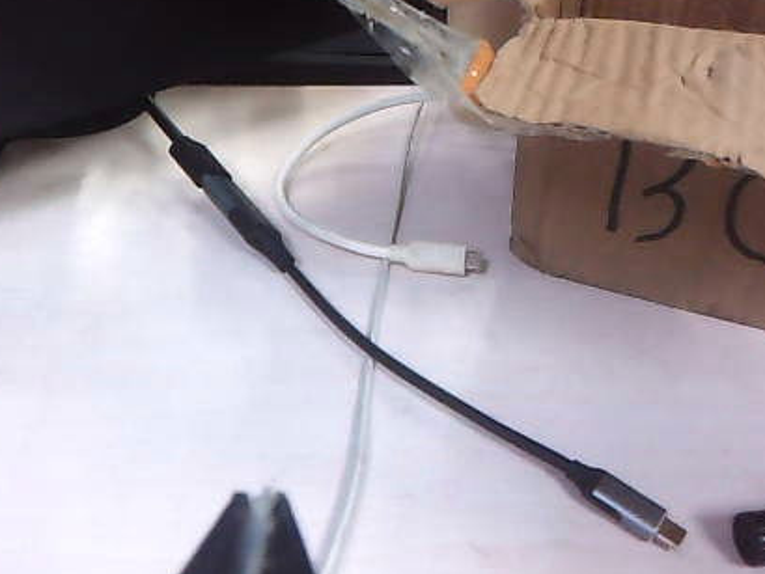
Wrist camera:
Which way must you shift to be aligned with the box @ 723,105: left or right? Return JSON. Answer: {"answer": "right"}
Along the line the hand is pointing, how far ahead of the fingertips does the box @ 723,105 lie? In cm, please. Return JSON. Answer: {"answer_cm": 15.1}
